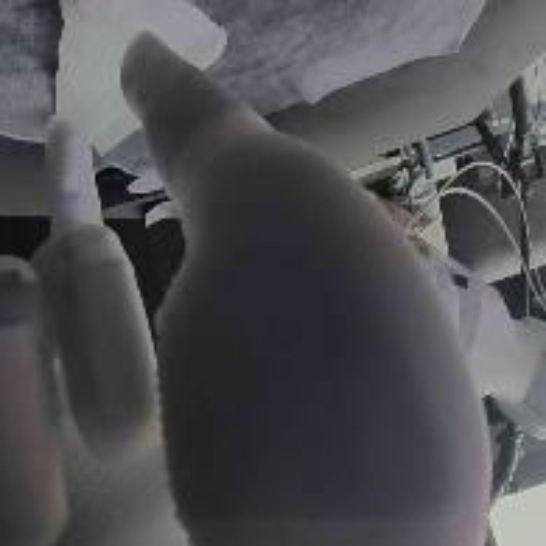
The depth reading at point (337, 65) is 25.2 centimeters.
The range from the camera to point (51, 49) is 12.9 centimeters.
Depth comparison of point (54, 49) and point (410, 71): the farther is point (410, 71).
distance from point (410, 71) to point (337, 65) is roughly 9.3 centimeters
